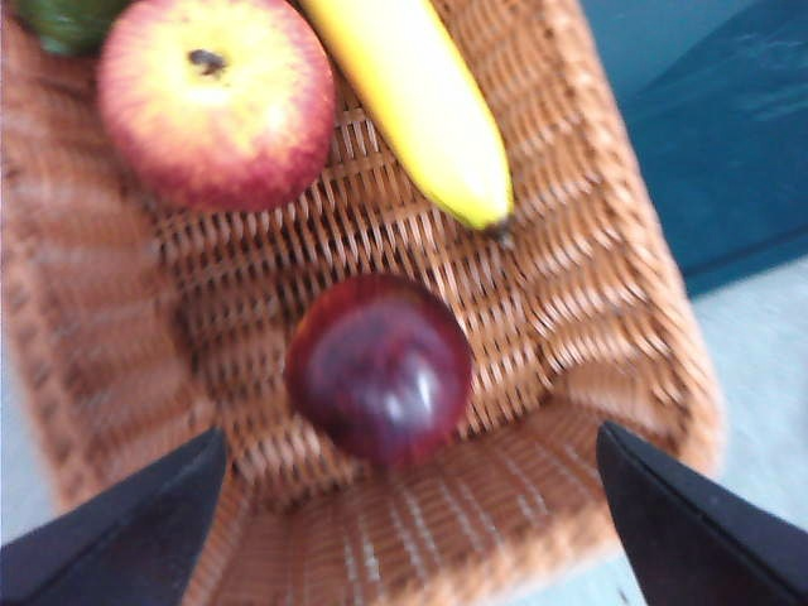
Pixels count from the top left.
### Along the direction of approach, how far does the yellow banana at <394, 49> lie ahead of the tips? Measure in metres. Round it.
0.11 metres

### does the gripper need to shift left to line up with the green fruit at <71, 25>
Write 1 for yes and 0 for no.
1

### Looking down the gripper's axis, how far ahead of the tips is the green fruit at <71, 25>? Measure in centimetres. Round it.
10 centimetres

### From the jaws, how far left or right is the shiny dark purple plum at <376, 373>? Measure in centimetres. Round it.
left 1 centimetre

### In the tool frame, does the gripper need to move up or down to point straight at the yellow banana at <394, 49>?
up

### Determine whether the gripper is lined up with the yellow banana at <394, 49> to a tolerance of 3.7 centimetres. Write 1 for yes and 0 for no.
0

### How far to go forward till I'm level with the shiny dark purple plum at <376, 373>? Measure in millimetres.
43 millimetres

